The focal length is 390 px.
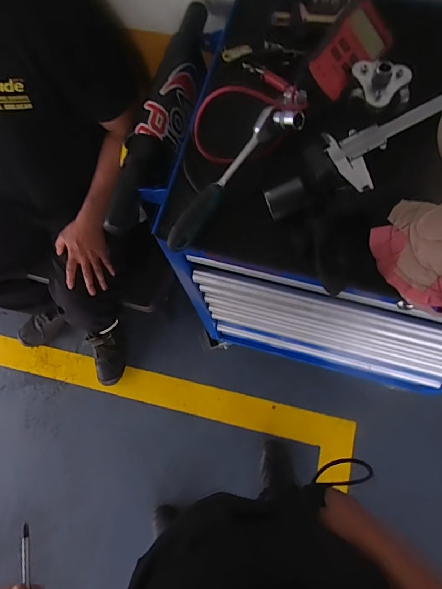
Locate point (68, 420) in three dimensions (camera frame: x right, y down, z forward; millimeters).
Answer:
(-552, 458, 1420)

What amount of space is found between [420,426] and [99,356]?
1.29m

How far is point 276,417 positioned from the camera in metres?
1.40

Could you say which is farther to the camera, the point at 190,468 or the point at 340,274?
the point at 190,468

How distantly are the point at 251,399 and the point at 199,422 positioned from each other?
0.676 feet

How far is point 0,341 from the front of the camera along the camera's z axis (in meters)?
1.50

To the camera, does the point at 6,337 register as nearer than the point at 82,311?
No

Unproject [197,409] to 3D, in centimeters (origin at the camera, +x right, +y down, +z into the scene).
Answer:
(-8.5, 41.7, 142.4)

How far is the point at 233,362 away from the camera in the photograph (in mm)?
1517

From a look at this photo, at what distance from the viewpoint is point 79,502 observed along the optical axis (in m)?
1.37

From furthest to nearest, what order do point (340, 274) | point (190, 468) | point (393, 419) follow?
point (393, 419), point (190, 468), point (340, 274)

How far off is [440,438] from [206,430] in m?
0.95

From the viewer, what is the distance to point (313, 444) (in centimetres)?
135.9

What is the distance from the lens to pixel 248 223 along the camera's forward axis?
0.50 meters

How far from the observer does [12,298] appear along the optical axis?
1.18 m

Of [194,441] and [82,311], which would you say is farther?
[194,441]

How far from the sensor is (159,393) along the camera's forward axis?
1.42m

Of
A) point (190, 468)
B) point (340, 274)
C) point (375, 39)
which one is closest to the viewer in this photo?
point (340, 274)

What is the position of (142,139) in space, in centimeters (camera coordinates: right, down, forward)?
(-11.7, -23.3, 58.7)

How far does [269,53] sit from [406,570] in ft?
2.27

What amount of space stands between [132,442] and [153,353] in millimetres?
319

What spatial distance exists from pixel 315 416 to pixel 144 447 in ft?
2.01

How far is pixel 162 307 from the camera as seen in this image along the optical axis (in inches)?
54.99
